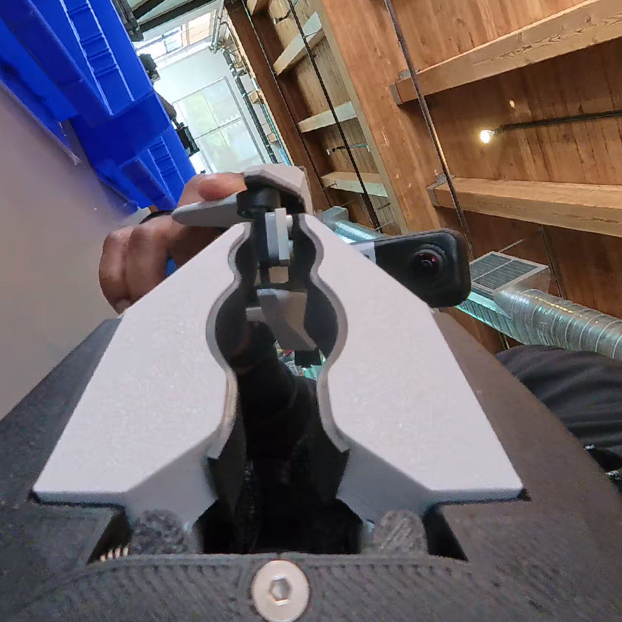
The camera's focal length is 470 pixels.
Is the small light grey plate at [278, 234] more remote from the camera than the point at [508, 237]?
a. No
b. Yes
a. No
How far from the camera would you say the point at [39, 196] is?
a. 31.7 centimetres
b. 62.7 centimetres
a. 31.7 centimetres
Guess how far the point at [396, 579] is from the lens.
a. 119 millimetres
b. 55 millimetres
b. 55 millimetres
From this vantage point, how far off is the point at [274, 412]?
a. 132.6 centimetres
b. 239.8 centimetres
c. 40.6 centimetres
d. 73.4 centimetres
c. 40.6 centimetres
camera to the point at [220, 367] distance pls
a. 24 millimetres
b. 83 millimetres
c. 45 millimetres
b. 83 millimetres
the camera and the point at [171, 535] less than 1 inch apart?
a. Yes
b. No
b. No
